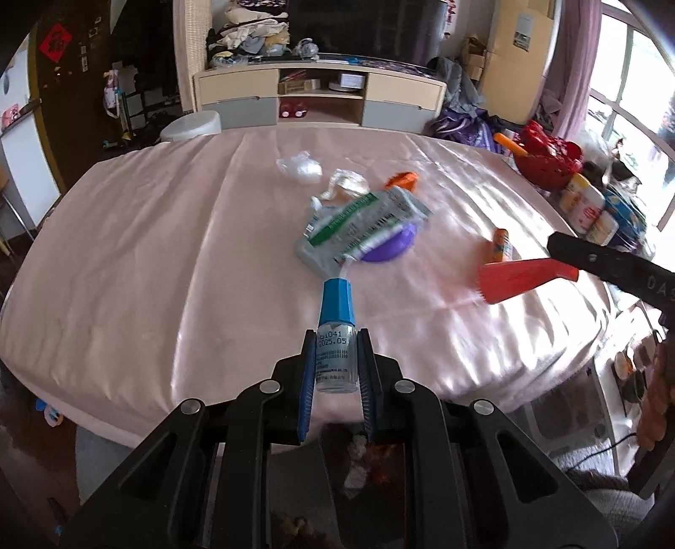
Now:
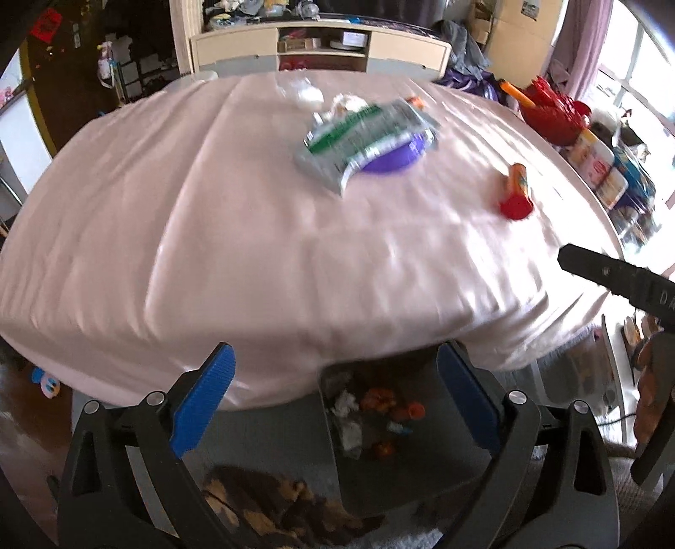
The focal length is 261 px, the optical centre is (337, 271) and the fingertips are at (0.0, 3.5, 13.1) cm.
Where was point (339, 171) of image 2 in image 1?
[338, 264]
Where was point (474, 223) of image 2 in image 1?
[459, 306]
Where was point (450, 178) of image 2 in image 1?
[439, 258]
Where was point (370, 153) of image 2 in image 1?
[365, 247]
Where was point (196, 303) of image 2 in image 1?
[218, 390]
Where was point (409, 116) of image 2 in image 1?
[402, 206]
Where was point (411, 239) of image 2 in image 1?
[400, 331]
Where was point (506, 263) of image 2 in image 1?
[485, 343]
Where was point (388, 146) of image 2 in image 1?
[382, 239]
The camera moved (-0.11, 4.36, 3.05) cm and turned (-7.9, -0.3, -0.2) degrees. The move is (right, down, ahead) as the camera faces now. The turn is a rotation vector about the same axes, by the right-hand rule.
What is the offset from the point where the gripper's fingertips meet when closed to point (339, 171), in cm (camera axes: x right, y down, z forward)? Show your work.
Same point in image 1: (338, 264)
Lens distortion: too large to triangulate
Depth by eye ≈ 19.3 cm
Right of the camera ≈ 0.1 cm
Down from the camera ≈ -7.9 cm
From the fingertips = (right, down, depth) − fingertips = (0.1, -7.9, 19.3) − (0.0, 3.5, 13.1) = (0.1, -11.4, 6.2) cm
Between the fingers? no
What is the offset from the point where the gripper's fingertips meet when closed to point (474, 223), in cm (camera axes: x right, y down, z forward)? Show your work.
Same point in image 1: (459, 306)
Lens distortion: too large to triangulate
Depth by eye ≈ 19.7 cm
Right of the camera ≈ 11.6 cm
Down from the camera ≈ -4.1 cm
From the fingertips = (right, down, depth) − fingertips = (11.6, -4.1, 19.7) − (0.0, 3.5, 13.1) = (11.6, -7.6, 6.6) cm
Between the fingers? no
